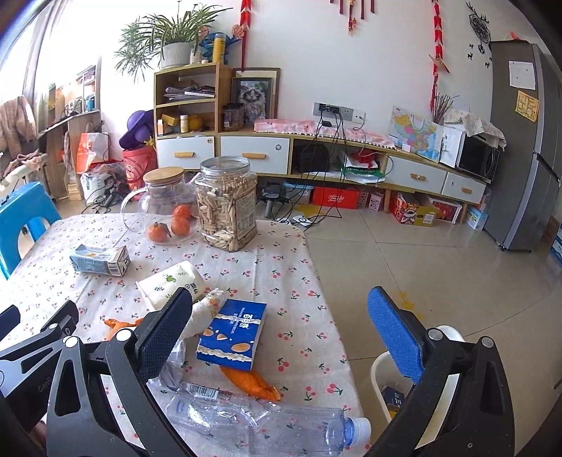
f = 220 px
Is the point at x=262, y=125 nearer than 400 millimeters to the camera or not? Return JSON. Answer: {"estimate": false}
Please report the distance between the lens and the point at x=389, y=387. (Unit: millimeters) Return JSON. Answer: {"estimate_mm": 361}
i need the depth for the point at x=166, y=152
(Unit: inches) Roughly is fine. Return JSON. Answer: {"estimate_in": 42}
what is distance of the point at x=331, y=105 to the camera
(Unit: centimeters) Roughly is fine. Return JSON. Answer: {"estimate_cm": 115}
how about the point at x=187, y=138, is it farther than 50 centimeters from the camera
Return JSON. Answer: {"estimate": true}
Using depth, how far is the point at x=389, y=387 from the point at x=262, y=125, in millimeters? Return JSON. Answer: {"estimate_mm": 1224}
